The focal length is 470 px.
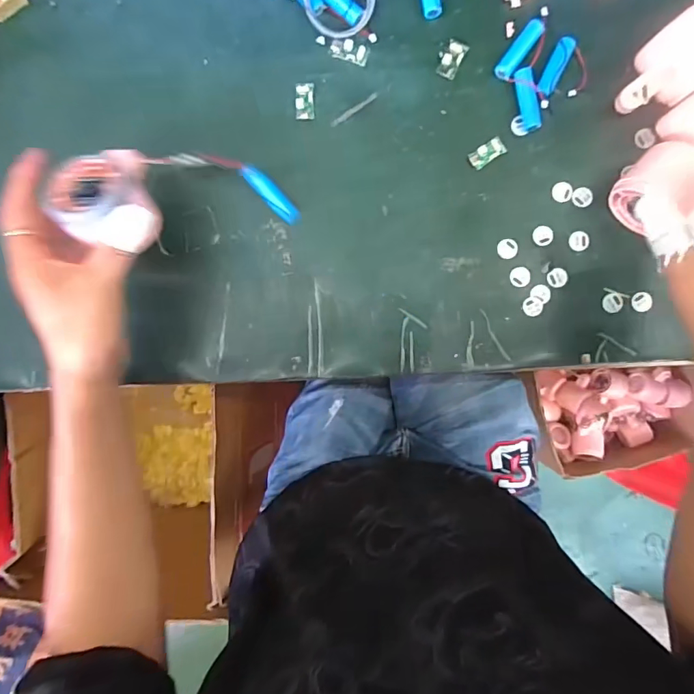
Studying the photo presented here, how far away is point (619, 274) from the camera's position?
0.401 meters

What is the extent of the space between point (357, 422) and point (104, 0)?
46.4 centimetres

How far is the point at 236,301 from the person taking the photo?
415mm

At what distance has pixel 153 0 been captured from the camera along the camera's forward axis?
39.7cm

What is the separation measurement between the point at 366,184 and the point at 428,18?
14.6 cm

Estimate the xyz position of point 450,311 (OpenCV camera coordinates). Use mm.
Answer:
(91, -31, 409)

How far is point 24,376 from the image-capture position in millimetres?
417

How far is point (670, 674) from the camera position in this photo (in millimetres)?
277

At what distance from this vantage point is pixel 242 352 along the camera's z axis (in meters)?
0.414

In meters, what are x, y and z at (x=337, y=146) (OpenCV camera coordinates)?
(-0.008, -0.173, 0.404)

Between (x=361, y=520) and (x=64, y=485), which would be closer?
(x=64, y=485)

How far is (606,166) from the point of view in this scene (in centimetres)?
40.0

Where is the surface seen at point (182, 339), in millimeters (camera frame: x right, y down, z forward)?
(-160, -8, 456)

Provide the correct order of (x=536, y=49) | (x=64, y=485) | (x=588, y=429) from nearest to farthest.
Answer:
1. (x=64, y=485)
2. (x=536, y=49)
3. (x=588, y=429)

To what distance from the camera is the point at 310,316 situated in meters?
0.412

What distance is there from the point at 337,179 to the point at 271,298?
0.389 feet

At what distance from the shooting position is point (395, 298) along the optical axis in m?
0.409

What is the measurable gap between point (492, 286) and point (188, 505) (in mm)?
845

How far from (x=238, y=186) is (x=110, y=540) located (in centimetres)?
30.2

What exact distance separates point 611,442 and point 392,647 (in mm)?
866

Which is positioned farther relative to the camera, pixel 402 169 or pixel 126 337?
pixel 402 169

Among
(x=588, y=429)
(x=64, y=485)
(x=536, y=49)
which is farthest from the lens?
(x=588, y=429)
